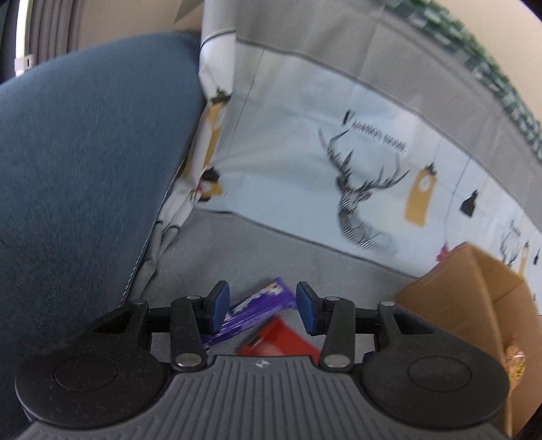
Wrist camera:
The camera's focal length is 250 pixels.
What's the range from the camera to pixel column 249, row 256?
28.9 centimeters.
